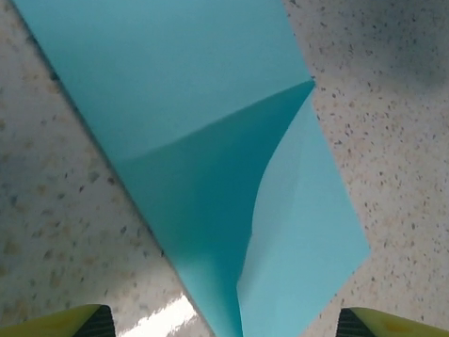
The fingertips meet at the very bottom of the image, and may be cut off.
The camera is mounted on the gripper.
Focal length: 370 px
How far are the fingers' ends from the paper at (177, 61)? Give it in inches. 3.5 in
